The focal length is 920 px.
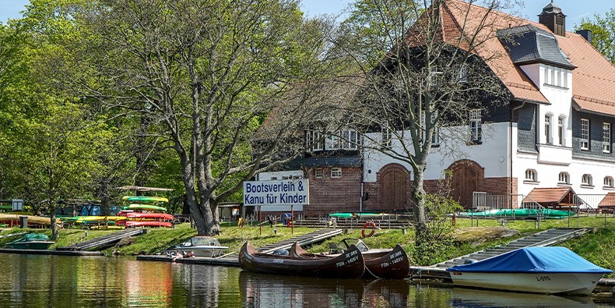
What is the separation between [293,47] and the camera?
1865 inches

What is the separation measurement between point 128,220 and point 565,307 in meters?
40.3

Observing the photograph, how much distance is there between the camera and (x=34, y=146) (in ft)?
187

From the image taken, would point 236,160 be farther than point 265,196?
Yes

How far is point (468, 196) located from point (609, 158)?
36.9ft

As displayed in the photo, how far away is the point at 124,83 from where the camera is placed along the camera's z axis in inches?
1792

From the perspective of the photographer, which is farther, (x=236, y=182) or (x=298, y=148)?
(x=236, y=182)

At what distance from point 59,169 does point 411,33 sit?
2518 cm

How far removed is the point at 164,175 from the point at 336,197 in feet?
48.9

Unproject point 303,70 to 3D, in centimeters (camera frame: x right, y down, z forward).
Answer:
(-22, -429, 4750)

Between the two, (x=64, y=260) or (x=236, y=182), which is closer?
(x=64, y=260)

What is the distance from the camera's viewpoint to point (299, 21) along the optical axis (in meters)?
47.6

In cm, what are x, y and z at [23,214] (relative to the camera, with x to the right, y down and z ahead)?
(-1995, 427, 6525)

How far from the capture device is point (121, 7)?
45638mm

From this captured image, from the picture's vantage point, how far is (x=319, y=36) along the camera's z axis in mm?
46881

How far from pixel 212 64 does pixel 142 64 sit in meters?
3.57

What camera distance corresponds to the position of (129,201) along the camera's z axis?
64151 millimetres

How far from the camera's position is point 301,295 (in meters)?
28.5

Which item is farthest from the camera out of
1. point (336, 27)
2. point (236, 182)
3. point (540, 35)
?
point (236, 182)

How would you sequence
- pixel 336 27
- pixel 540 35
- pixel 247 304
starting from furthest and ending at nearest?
pixel 540 35 > pixel 336 27 > pixel 247 304

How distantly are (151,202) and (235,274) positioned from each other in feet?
105

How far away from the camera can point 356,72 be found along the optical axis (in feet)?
155

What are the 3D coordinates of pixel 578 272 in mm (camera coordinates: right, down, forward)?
(8135, 3559, 27573)
